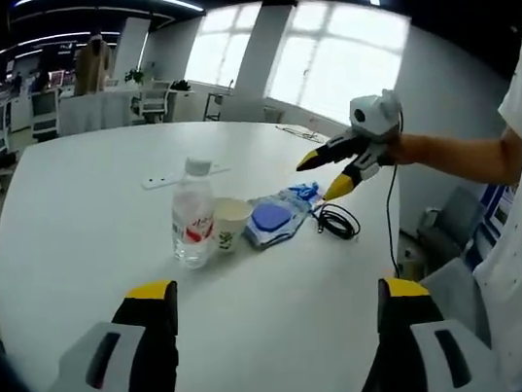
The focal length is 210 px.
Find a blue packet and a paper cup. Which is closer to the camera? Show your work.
Blue packet: at (276, 218), depth ≈ 46.6 cm
Paper cup: at (229, 223), depth ≈ 30.5 cm
Depths: 30.5 < 46.6
Answer: paper cup
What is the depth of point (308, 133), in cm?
181.2
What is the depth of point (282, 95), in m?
2.79
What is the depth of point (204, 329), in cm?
20.9
